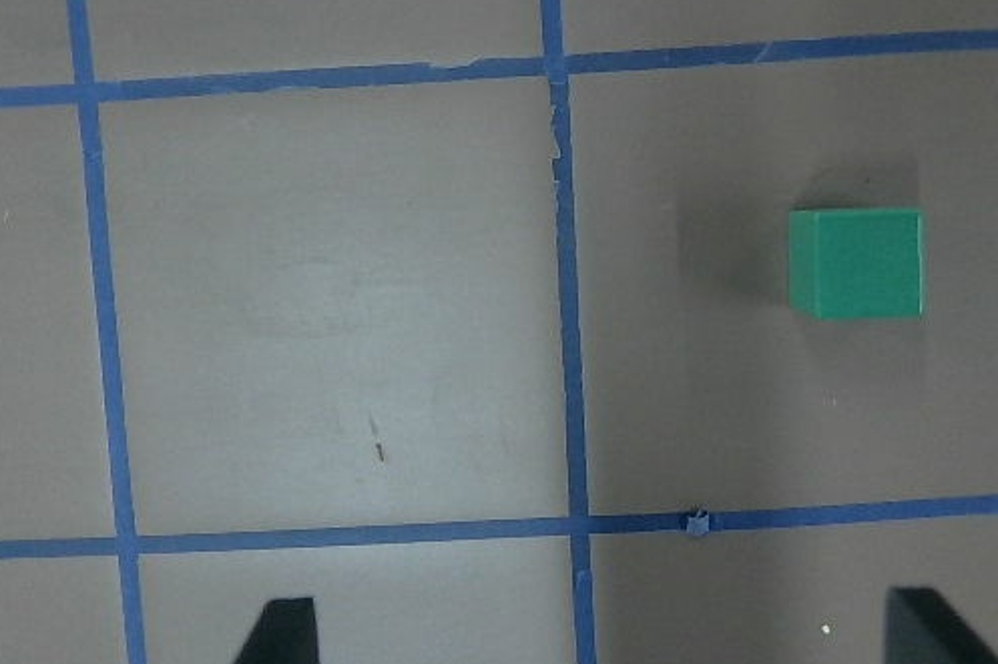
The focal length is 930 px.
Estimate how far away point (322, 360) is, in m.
0.483
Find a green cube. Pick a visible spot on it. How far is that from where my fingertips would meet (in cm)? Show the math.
Where the fingertips would meet: at (593, 614), depth ≈ 16.0 cm
Green cube: at (858, 267), depth ≈ 42.3 cm
Ahead = object depth − fingertip depth = 42.3 − 16.0 = 26.3 cm
Right of the fingertips ≈ 14.1 cm
Down from the fingertips ≈ -6.3 cm
Straight-line distance = √(ahead² + right² + down²) = √(26.3² + 14.1² + (-6.3)²) = 30.5 cm
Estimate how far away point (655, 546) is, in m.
0.489
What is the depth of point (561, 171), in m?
0.472
